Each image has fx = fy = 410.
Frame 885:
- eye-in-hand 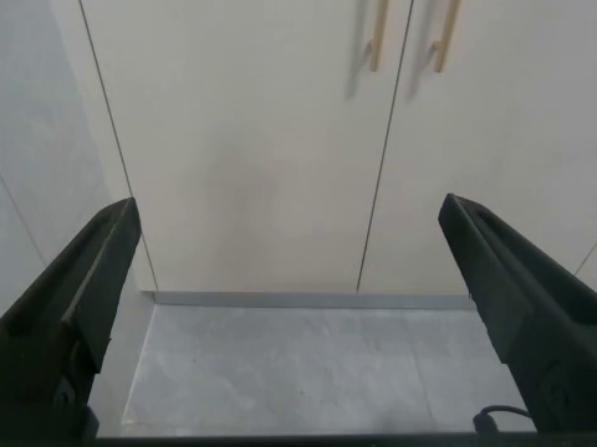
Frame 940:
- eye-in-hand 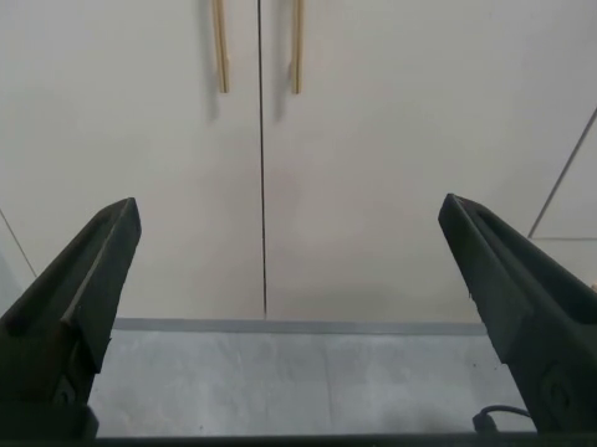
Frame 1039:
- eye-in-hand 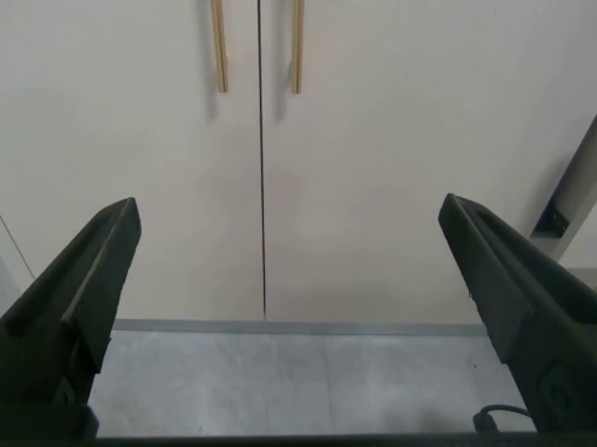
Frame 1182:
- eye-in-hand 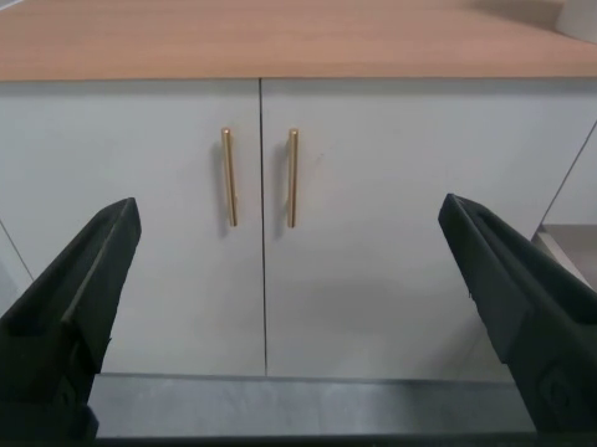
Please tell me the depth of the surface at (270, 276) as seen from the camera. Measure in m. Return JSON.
{"answer_m": 0.687}
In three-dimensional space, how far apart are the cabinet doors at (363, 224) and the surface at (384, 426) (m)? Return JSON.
{"answer_m": 0.557}
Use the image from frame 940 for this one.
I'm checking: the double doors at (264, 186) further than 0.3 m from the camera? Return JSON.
{"answer": true}
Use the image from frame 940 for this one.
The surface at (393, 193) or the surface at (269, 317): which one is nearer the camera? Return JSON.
{"answer": "surface at (393, 193)"}
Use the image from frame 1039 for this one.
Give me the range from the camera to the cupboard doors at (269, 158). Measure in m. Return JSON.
{"answer_m": 0.545}
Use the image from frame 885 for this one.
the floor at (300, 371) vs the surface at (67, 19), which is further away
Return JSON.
{"answer": "floor at (300, 371)"}
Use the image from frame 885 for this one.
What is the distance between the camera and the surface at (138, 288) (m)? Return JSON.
{"answer_m": 0.799}
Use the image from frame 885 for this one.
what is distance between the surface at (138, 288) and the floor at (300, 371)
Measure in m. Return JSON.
{"answer_m": 0.367}
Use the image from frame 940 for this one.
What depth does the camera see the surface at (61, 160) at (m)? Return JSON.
{"answer_m": 0.535}
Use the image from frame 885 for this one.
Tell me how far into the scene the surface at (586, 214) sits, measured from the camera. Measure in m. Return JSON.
{"answer_m": 0.747}
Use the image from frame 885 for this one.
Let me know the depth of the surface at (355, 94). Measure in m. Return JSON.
{"answer_m": 0.580}
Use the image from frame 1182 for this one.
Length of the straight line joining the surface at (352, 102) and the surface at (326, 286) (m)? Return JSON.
{"answer_m": 0.334}
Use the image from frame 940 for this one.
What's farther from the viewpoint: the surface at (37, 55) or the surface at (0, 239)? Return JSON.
{"answer": "surface at (0, 239)"}
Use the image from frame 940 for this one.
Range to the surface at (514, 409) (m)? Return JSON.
{"answer_m": 0.773}
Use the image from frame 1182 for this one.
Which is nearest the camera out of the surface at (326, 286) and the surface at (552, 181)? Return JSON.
{"answer": "surface at (552, 181)"}
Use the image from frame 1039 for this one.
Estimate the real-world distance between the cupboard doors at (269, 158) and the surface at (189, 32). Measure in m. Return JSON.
{"answer_m": 0.181}
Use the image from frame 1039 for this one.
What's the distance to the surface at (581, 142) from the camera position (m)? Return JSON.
{"answer_m": 0.576}
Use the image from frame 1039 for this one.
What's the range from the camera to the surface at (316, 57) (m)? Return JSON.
{"answer_m": 0.465}
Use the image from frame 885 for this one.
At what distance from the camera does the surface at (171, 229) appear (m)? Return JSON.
{"answer_m": 0.706}
